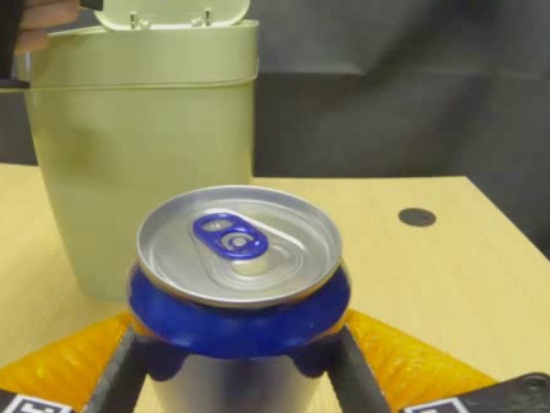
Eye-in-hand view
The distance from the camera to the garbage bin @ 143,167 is 30 centimetres.
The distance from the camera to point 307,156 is 70 centimetres.
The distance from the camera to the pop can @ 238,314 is 10 centimetres.
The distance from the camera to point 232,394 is 11 centimetres.
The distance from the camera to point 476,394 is 8 centimetres.
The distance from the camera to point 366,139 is 68 centimetres.
